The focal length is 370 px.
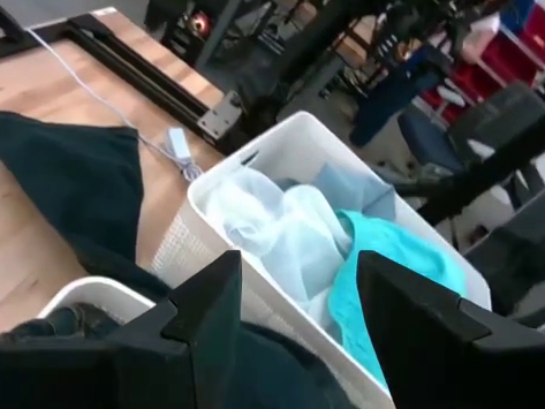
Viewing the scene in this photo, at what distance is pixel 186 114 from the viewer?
747mm

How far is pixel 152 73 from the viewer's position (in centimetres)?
76.9

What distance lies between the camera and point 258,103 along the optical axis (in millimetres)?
646

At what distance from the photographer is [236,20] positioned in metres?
2.137

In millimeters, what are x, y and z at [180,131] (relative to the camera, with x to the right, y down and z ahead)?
(-173, -135, 694)

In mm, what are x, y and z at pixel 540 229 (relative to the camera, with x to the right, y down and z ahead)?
(738, 70, 1033)

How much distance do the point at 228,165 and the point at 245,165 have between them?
0.140 feet

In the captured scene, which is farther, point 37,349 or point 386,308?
point 386,308

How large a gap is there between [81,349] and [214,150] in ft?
2.373

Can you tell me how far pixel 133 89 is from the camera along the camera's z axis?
2.399ft

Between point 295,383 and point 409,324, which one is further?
point 295,383

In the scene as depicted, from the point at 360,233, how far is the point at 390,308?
11.88 inches

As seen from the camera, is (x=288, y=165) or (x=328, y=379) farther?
(x=288, y=165)

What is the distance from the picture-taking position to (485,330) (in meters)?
0.063

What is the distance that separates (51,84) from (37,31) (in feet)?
0.381

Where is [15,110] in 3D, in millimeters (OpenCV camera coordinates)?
(-380, -140, 538)

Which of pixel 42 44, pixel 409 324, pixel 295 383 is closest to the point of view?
pixel 409 324

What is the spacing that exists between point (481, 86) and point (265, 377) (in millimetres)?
3864

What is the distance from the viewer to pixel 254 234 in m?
0.351

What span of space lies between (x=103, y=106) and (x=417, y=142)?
193.2 cm

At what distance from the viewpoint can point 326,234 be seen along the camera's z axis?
37.3 cm

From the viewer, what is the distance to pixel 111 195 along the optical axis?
512 millimetres

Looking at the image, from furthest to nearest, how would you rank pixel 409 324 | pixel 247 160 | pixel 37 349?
pixel 247 160 → pixel 409 324 → pixel 37 349
